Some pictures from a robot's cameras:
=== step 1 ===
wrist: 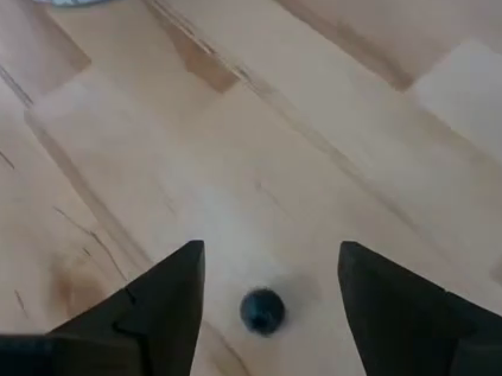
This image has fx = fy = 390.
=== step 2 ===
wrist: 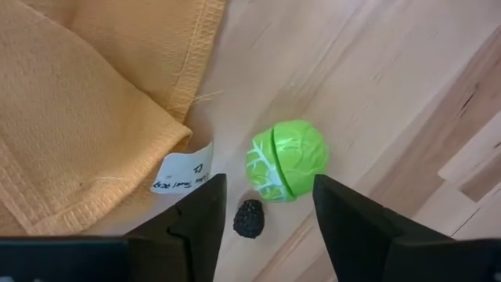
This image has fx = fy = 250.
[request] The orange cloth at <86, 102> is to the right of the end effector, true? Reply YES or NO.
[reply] NO
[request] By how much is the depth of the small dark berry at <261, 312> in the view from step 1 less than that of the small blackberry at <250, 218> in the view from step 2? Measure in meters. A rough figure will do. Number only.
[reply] 0.06
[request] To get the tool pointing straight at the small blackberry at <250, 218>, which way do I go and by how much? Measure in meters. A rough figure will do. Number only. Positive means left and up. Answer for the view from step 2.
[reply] (0.01, -0.06)
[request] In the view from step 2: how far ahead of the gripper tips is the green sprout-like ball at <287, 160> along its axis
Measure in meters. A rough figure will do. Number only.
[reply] 0.03
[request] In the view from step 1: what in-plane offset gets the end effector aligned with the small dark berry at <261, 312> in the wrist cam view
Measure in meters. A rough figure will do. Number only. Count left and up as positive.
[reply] (0.00, -0.02)
